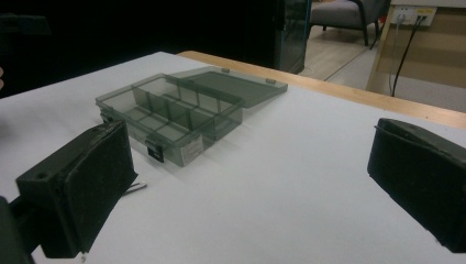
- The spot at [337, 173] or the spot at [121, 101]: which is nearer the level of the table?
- The spot at [337, 173]
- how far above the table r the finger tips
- About 13.0 centimetres
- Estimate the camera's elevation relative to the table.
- About 19.8 centimetres
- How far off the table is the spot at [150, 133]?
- About 3.8 centimetres
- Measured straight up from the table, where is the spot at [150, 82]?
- About 3.6 centimetres
